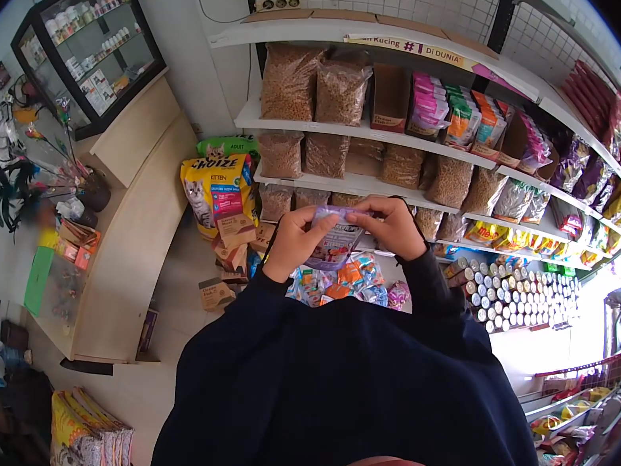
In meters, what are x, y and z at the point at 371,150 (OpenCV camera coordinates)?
(0.246, -0.330, 0.928)

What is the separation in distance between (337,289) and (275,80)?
3.401 feet

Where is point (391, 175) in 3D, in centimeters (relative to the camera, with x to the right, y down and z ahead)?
(31.2, -22.1, 89.3)

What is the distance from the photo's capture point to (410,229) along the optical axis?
0.329 m

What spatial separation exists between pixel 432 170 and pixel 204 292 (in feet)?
3.835

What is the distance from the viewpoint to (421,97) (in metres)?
0.524

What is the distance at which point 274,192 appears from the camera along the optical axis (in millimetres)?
1045

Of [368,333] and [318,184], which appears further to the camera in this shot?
[318,184]

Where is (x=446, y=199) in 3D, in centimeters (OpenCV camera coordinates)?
(52.2, -12.8, 82.8)

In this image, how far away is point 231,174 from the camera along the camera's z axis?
1.121 metres

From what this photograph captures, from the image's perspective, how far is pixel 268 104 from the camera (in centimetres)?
62.2

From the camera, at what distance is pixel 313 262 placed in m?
0.420

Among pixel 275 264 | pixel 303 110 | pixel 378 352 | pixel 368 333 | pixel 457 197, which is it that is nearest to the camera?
pixel 378 352

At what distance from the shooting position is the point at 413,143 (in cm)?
65.6

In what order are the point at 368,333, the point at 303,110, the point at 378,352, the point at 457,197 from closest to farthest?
the point at 378,352, the point at 368,333, the point at 303,110, the point at 457,197

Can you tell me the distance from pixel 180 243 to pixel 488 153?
1621 mm

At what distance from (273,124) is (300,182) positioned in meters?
0.303

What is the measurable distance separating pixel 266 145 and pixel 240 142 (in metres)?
0.460

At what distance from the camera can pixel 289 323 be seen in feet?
1.124

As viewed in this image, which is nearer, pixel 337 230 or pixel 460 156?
pixel 337 230

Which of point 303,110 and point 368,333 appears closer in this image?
point 368,333

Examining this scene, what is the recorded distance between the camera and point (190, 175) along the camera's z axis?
112.4 cm

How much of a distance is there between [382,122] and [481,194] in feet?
1.568
